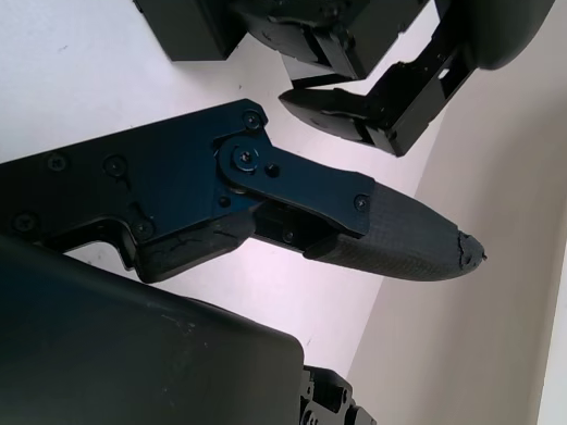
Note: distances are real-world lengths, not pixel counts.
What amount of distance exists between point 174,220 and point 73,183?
0.018 m

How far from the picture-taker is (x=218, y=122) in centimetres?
8.7

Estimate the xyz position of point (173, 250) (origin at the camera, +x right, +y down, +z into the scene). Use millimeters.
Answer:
(-21, 7, 80)

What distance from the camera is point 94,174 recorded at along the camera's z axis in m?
0.074

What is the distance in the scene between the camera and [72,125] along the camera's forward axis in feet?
0.620

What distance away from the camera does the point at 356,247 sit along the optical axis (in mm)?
96

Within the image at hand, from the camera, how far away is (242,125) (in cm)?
8.8

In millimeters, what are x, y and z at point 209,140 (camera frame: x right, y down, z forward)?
(-15, -14, 85)

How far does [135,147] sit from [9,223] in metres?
0.024

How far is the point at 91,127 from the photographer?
0.644 ft

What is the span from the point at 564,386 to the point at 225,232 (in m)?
0.415

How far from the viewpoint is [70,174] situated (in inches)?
2.87

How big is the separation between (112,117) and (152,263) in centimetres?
14.9

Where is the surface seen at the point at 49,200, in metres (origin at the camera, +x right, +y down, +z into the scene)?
(-0.039, -0.002, 0.071)

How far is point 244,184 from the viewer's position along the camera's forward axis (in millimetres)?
84

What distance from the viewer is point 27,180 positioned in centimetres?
7.0
